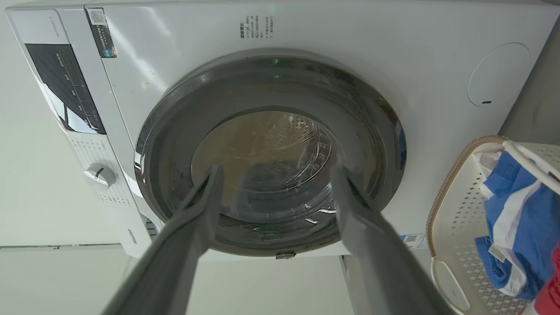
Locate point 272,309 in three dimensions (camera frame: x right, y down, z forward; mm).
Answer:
(-36, 729, 1288)

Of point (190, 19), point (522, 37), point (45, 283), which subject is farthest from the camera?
point (45, 283)

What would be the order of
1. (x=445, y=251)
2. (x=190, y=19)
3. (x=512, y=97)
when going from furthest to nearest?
1. (x=445, y=251)
2. (x=512, y=97)
3. (x=190, y=19)

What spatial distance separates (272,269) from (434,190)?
1070 millimetres

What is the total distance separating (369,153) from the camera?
471 millimetres

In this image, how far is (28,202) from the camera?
1372mm

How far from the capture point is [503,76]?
0.456 metres

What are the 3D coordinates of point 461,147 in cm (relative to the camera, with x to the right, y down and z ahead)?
(36.0, -1.9, 54.1)

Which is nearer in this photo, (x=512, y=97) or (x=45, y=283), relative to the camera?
(x=512, y=97)

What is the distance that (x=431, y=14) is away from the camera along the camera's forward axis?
38.4cm

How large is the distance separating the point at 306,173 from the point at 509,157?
1.151ft

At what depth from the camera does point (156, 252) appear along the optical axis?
7.3 cm

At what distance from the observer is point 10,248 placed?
157.1cm

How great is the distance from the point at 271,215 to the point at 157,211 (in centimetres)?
25.4

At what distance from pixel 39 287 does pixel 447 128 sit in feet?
6.492

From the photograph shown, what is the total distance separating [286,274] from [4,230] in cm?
168.9

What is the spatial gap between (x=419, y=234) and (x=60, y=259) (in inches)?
74.70

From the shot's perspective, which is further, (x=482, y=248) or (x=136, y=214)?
(x=136, y=214)

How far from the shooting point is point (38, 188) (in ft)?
4.304

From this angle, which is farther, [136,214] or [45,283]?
[45,283]

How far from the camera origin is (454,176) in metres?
0.500

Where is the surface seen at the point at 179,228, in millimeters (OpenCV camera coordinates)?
(-31, 22, 82)

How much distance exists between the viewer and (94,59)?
0.388 metres
